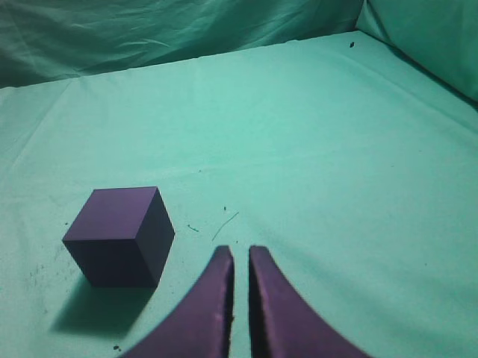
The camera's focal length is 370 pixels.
Is the cube block at a distance of less than 40 centimetres from the tips of the gripper fingers? Yes.
